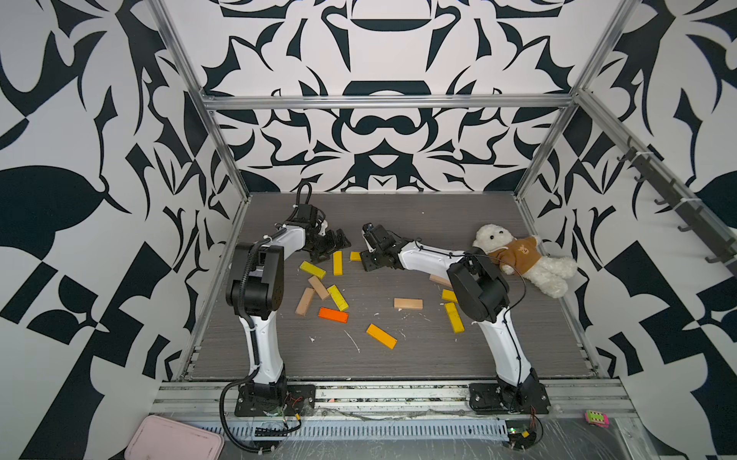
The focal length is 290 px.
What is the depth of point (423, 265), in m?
0.681
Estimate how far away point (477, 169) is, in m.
1.193
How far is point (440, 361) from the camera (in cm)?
82.0
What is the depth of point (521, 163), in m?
1.165
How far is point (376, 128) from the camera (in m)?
1.047
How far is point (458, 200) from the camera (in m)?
1.255
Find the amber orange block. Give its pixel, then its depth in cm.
(383, 337), 85.3 cm
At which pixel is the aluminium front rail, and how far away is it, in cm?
(570, 398), 77.3 cm
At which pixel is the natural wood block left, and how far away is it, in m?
(302, 307), 0.906 m
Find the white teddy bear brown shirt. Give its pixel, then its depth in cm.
(549, 275), 90.6 cm
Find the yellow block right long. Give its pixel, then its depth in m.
(457, 325), 0.872 m
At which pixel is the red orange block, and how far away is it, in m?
(325, 312), 0.900 m
